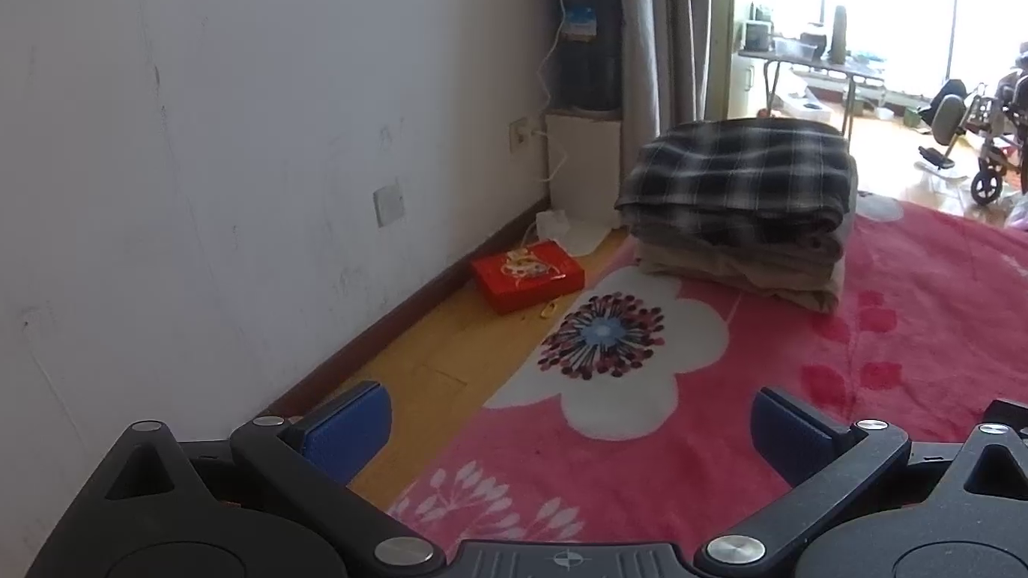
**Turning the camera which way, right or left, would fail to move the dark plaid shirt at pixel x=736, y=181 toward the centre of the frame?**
left

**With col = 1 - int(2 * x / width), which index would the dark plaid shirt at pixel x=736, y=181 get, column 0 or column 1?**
column 0

